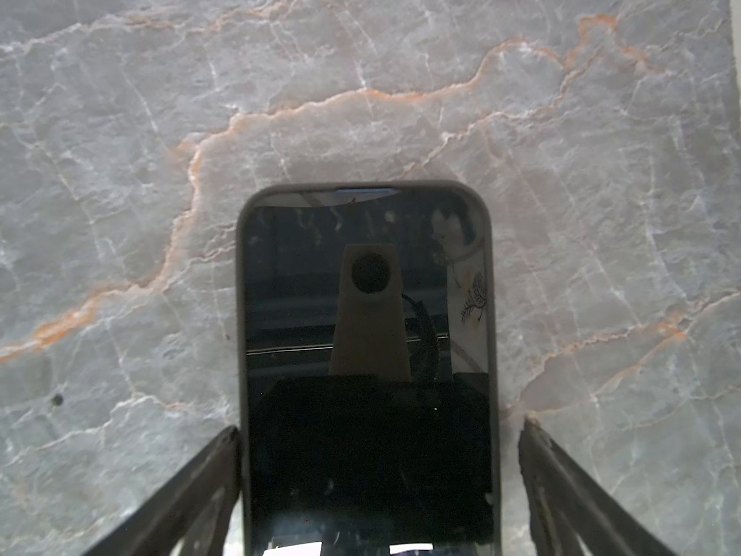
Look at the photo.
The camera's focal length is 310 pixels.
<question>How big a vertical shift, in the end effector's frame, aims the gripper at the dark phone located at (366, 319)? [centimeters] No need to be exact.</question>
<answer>up 3</answer>
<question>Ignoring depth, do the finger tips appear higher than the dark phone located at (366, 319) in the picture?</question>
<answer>no</answer>
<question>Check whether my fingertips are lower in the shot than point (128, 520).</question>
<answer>no</answer>
